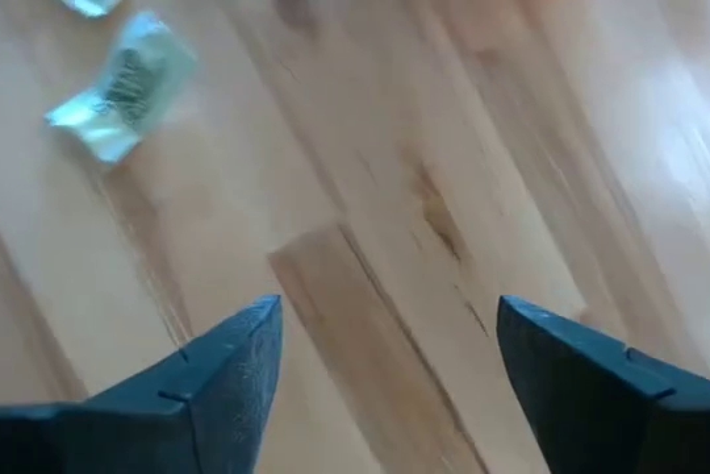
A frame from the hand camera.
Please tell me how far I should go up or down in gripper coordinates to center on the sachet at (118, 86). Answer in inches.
Move the gripper 2 inches up.
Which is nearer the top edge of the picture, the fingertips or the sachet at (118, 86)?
The sachet at (118, 86) is nearer the top of the picture than the fingertips.
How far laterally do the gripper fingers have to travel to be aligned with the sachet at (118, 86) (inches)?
4 inches to the left or so.
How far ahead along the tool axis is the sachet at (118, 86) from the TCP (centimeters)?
Roughly 10 centimeters.
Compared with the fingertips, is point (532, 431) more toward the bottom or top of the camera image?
Point (532, 431) is nearer the bottom of the camera image than the fingertips.
